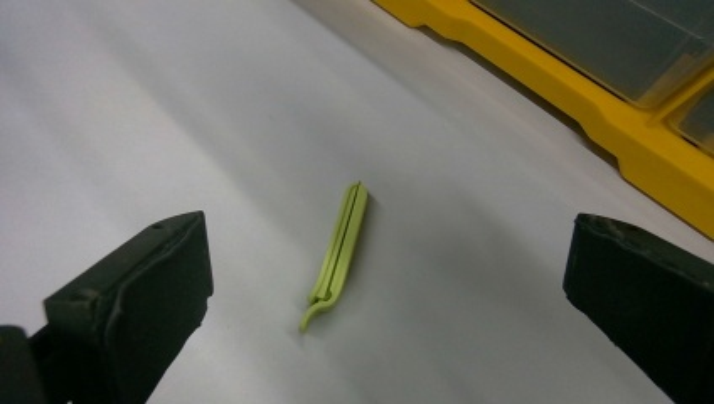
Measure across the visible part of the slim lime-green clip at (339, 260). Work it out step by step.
Physical size ≈ 1.1 cm
Edge pixels: (325, 255), (350, 264)
Size in the image = √((350 - 325)² + (264 - 255)²) = 27 px
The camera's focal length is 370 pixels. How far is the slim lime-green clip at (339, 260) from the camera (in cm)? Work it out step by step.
Depth = focal length · physical size / size in the image = 370 · 1.1 / 27 = 15.1 cm
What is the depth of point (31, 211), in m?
0.165
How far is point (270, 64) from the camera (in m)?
0.206
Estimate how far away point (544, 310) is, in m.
0.155
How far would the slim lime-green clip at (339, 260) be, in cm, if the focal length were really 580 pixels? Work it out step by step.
Depth = focal length · physical size / size in the image = 580 · 1.1 / 27 = 23.6 cm
